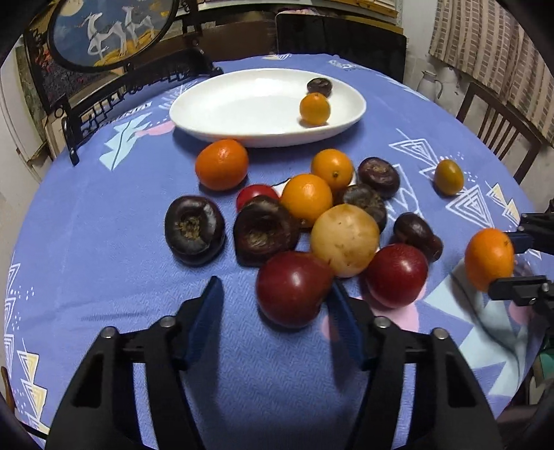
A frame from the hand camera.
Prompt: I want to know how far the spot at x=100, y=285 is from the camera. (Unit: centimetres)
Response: I'd estimate 12.6 cm.

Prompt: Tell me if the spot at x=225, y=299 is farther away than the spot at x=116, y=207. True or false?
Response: False.

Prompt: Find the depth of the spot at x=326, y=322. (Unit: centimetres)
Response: The camera is 11.3 cm from the spot at x=326, y=322.

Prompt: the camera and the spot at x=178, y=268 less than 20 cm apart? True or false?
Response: True.

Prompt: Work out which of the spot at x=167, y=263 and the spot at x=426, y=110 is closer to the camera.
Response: The closer one is the spot at x=167, y=263.

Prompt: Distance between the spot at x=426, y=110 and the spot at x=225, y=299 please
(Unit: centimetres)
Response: 45.9 cm

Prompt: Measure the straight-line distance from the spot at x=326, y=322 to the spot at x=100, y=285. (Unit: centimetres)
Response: That's roughly 17.3 cm.

